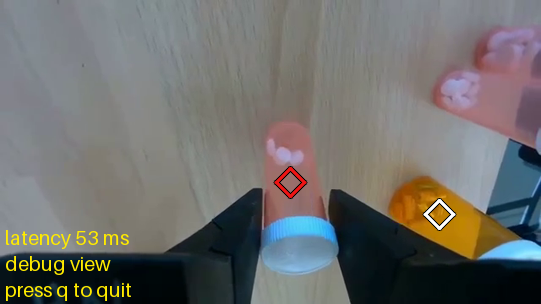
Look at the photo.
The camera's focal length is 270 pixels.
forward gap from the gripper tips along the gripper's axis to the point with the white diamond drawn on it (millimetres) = 36
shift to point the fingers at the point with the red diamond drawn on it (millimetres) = left: 3 / up: 6
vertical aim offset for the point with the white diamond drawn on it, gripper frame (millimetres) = down: 29
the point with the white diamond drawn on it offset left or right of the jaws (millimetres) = right: 84
